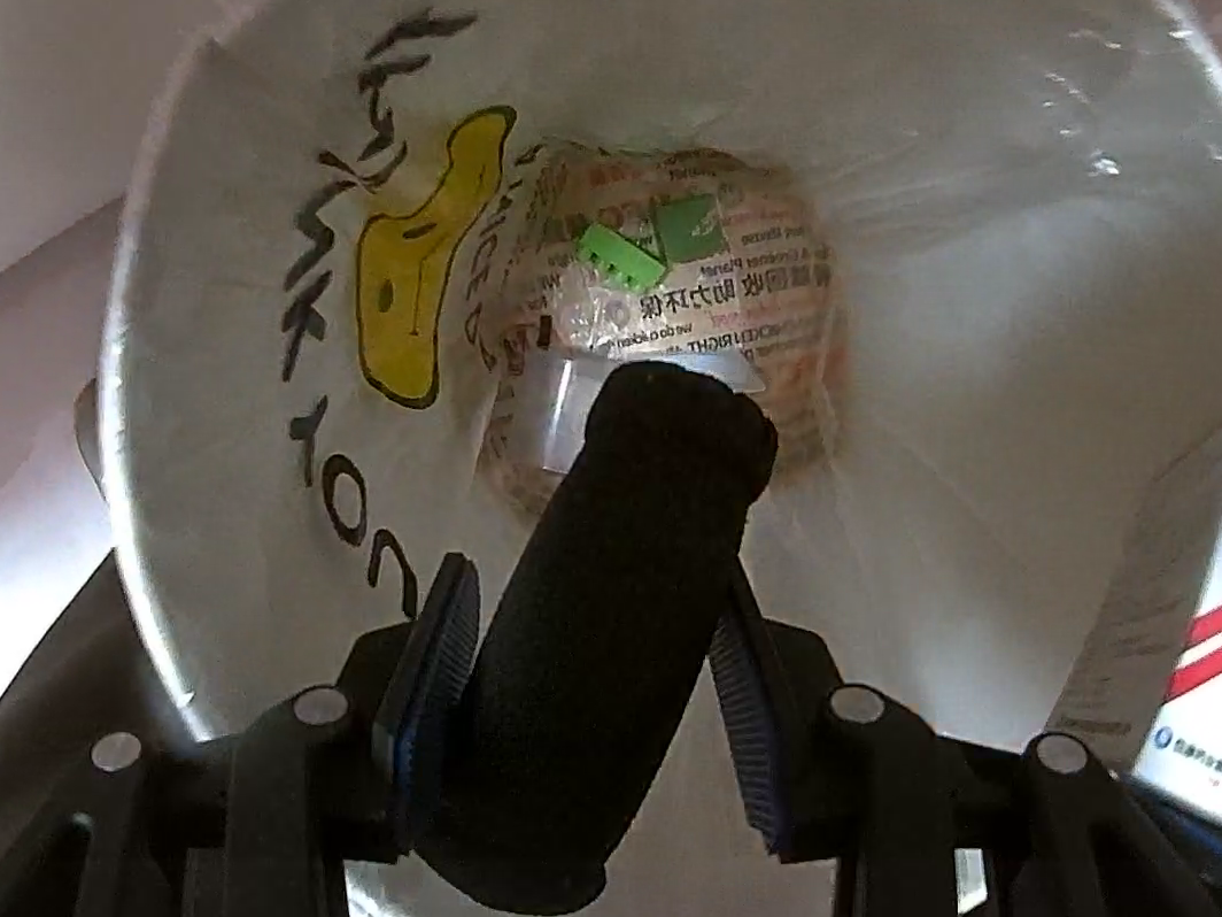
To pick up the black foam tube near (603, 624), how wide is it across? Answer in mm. That'd be about 31 mm.
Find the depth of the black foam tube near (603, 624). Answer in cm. Roughly 9 cm.
